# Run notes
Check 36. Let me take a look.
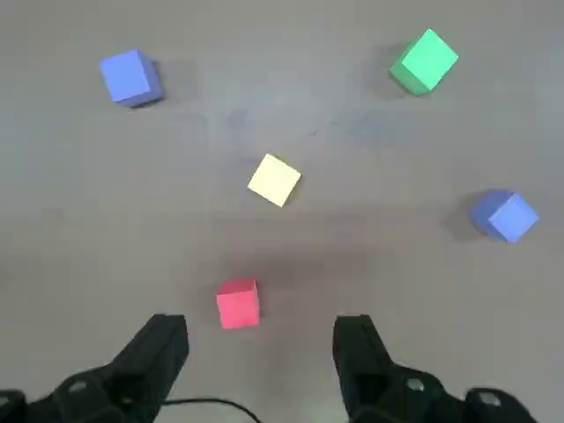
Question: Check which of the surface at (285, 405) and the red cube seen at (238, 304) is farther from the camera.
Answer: surface at (285, 405)

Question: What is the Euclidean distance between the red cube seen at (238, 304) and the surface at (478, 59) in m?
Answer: 0.559

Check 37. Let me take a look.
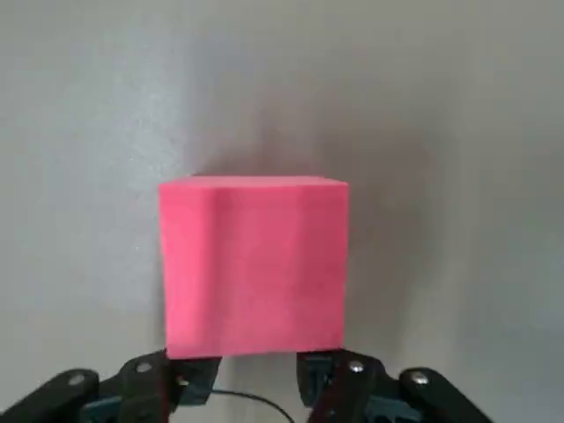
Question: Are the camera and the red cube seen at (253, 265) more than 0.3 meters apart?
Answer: No.

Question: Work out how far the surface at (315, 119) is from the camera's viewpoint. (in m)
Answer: 0.170

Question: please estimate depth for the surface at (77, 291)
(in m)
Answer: 0.170

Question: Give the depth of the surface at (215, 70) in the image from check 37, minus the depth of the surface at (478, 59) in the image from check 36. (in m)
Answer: -0.389

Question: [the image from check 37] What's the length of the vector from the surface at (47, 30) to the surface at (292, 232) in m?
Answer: 0.145

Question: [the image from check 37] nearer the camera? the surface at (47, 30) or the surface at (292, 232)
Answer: surface at (292, 232)

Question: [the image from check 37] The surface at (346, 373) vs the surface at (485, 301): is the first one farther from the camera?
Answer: No.

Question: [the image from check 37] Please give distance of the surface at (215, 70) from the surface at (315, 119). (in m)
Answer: 0.054

